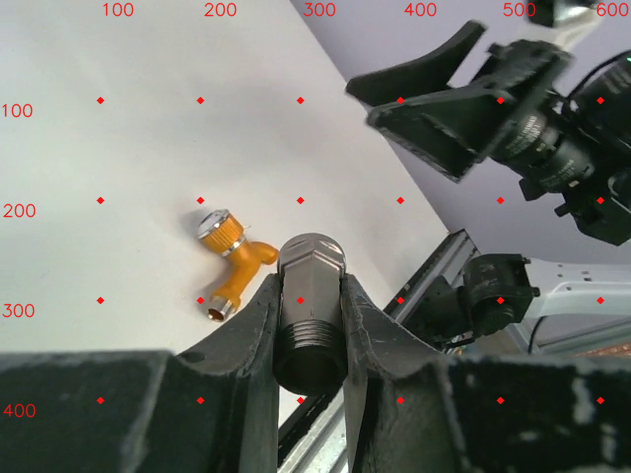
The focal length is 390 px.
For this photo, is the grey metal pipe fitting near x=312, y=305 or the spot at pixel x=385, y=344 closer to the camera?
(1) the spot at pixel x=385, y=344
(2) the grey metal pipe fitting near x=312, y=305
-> 1
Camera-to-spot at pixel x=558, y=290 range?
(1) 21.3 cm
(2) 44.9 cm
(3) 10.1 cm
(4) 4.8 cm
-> 2
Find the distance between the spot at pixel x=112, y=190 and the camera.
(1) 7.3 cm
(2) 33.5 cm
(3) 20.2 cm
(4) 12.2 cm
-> 2
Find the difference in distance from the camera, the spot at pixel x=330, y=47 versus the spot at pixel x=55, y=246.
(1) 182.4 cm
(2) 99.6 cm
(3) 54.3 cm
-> 3
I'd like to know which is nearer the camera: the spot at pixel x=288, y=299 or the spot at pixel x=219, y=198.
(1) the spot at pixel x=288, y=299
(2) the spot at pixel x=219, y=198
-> 1
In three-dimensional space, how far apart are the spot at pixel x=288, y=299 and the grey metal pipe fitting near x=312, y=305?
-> 1.0 cm
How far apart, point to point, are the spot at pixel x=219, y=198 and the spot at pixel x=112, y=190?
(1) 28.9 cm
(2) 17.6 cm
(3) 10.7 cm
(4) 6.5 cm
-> 3
